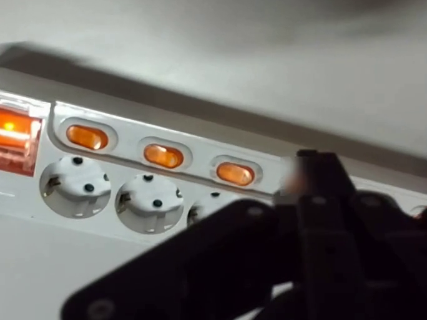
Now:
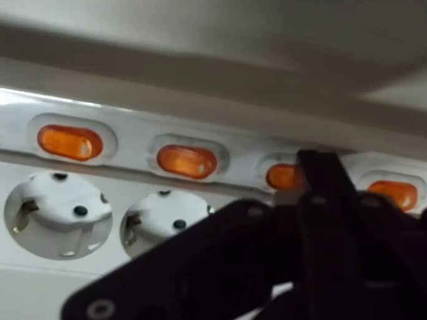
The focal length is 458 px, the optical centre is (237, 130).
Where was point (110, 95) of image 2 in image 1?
[189, 128]
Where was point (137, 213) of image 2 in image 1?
[196, 208]
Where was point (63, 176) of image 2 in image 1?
[150, 178]
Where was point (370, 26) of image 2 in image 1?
[361, 93]
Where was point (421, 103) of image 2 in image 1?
[394, 146]
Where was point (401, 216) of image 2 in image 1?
on the gripper
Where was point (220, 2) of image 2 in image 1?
[263, 72]
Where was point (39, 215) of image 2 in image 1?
[130, 204]
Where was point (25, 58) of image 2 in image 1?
[132, 99]
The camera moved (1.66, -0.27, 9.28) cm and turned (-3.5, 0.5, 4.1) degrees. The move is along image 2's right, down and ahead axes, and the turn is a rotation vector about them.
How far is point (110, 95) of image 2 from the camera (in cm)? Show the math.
In image 1: (189, 128)
Lens distortion: small
Without the rotation = (189, 128) rotated by (3.5, -0.5, -4.1) degrees = (184, 104)
Parallax in x = 184 - 110 = 74 px
Pixels from centre = 184 - 237 = -53 px
Depth = (focal length * move right - pixels from centre * move ahead) / parallax = (458 * 1.66 - (-53) * 9.28) / 74 = (760.28 - (-491.84)) / 74 = 1252.12 / 74 = 16.9 cm
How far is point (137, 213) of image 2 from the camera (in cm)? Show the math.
In image 1: (196, 208)
Lens distortion: small
Without the rotation = (196, 208) rotated by (3.5, -0.5, -4.1) degrees = (197, 182)
Parallax in x = 197 - 137 = 60 px
Pixels from centre = 197 - 237 = -40 px
Depth = (focal length * move right - pixels from centre * move ahead) / parallax = (458 * 1.66 - (-40) * 9.28) / 60 = (760.28 - (-371.2)) / 60 = 1131.48 / 60 = 18.9 cm
